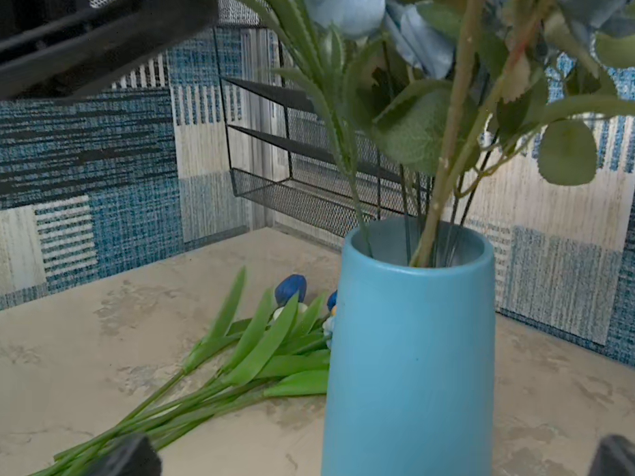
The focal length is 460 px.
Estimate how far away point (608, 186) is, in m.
0.522
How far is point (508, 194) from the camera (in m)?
0.601
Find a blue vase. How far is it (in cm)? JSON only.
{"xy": [411, 387], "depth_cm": 19.2}
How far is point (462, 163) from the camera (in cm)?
17.7
